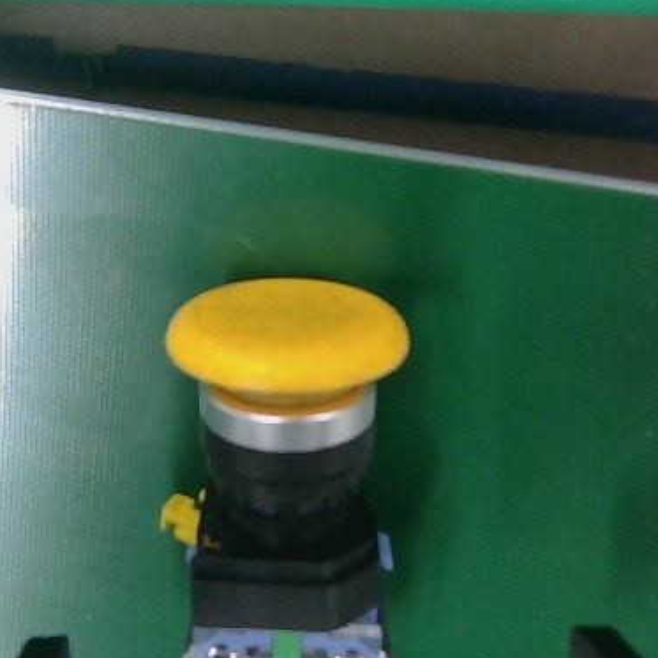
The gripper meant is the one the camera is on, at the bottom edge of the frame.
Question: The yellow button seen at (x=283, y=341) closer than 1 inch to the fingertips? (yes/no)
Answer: no

